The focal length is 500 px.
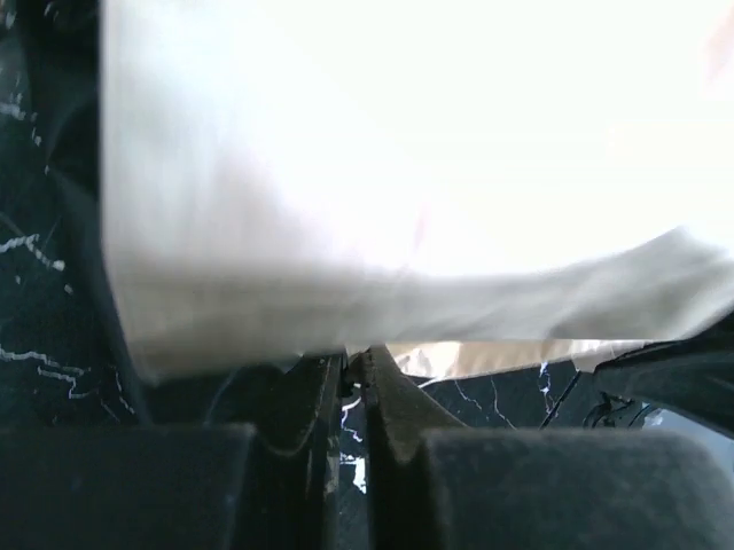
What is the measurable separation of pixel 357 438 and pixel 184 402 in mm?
86

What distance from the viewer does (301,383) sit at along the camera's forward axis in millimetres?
100

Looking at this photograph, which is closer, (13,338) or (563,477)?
(563,477)

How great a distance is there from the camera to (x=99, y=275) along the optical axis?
0.144 meters

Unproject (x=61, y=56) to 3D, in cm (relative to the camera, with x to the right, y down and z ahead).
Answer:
(-8.0, -5.7, 12.7)

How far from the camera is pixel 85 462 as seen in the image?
0.032 meters

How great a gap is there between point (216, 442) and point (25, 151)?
132 millimetres

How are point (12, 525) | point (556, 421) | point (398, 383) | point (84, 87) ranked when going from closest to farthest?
point (12, 525) < point (398, 383) < point (84, 87) < point (556, 421)

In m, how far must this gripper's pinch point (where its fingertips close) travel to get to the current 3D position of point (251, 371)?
0.045

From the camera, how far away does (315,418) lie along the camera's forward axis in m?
0.082

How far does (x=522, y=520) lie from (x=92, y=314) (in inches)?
5.75

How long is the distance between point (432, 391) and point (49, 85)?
199 millimetres

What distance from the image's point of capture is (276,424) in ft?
0.260

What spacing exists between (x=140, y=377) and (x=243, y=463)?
0.136 m

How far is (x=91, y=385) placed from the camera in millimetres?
147

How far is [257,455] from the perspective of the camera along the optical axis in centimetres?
3.9

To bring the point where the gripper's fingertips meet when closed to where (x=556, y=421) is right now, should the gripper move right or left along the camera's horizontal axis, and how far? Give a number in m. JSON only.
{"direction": "right", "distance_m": 0.135}

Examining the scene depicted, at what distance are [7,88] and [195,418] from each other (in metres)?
0.111

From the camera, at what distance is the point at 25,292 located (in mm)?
133

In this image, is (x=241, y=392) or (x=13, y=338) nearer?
(x=13, y=338)

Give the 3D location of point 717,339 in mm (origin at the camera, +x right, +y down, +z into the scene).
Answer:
(115, 21, 162)

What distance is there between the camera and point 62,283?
138 mm

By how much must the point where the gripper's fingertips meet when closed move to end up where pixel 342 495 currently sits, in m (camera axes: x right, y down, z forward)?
(-0.006, 0.080, 0.072)

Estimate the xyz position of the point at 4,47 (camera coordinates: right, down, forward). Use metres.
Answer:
(-0.091, -0.057, 0.122)

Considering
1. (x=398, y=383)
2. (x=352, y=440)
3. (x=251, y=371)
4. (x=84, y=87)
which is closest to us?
(x=398, y=383)

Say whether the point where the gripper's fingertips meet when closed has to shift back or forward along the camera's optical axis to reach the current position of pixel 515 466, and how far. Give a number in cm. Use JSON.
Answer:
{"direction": "back", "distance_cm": 11.7}

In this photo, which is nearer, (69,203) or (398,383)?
(398,383)
